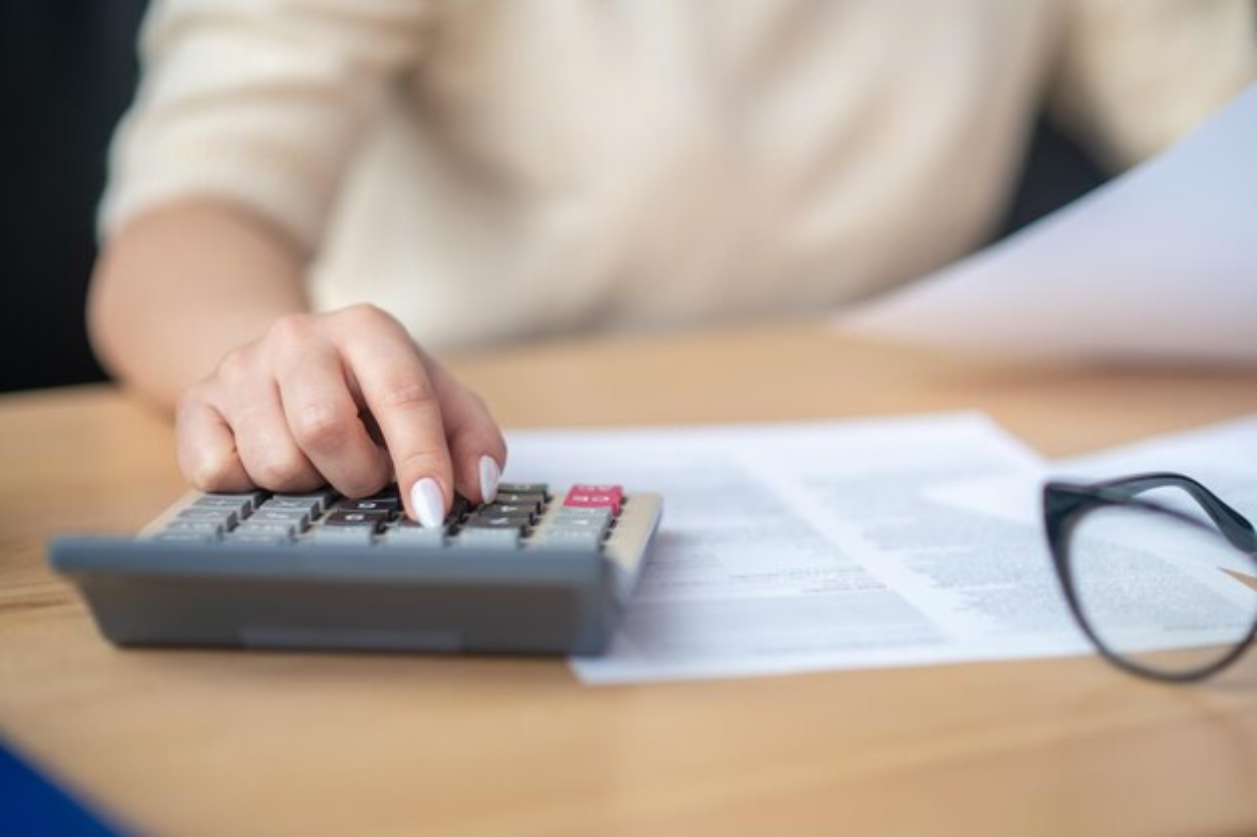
Input: How far away does the calculator seen at (368, 575) sit from the point where this was shot?
(1) 55.6 cm
(2) 148.4 cm
(3) 90.8 cm
(4) 242.6 cm
Output: (1) 55.6 cm
